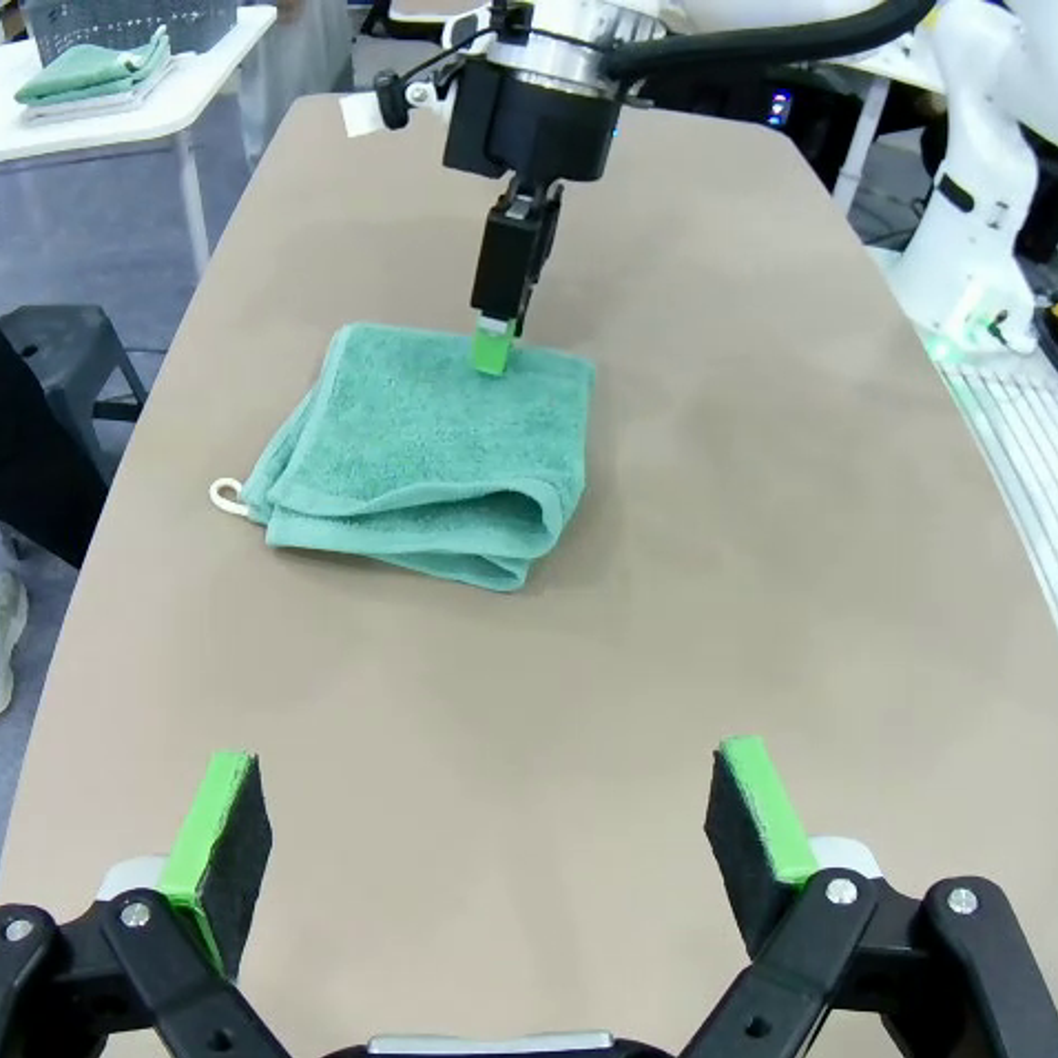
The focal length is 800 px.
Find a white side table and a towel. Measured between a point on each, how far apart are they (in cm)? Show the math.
White side table: pixel (29, 131), depth ≈ 82.3 cm
Towel: pixel (426, 432), depth ≈ 48.7 cm
Offset across the image ≈ 72.5 cm
Depth offset = 82.3 − 48.7 = 33.6 cm
Distance = √(offset across the image² + depth offset²) = √(72.5² + 33.6²) = 79.9 cm
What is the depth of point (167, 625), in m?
0.40
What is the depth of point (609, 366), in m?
0.55
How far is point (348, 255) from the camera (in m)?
0.62
